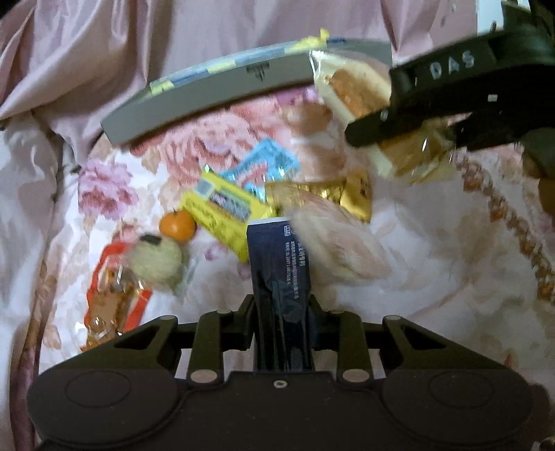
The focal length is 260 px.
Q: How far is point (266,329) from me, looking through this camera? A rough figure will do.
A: That's 12 cm.
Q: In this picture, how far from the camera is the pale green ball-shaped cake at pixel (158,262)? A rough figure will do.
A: The depth is 20 cm.
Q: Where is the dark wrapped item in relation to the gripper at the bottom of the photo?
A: It is between the two fingers of the gripper.
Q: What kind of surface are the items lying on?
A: They are lying on a light cloth with a floral pattern.
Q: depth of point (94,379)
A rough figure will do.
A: It's about 5 cm away.
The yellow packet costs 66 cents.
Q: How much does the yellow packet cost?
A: 66 cents
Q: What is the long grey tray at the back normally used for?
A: Holding or carrying things
